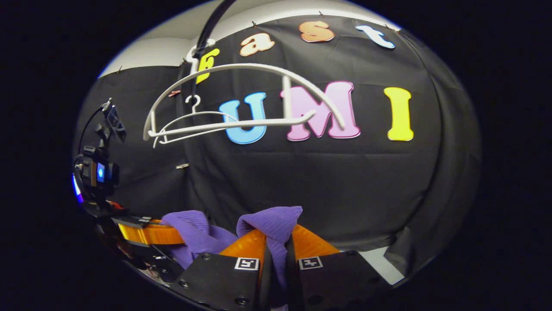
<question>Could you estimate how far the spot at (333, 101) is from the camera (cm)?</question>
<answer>51.2 centimeters</answer>
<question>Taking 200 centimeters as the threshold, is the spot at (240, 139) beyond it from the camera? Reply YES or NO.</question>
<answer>NO</answer>
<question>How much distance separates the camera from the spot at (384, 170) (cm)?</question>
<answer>50.9 centimeters</answer>
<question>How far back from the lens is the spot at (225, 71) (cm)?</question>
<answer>64.1 centimeters</answer>
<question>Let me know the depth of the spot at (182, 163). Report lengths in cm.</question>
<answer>87.6 centimeters</answer>
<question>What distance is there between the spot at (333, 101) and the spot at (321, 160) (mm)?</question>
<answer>311 millimeters</answer>
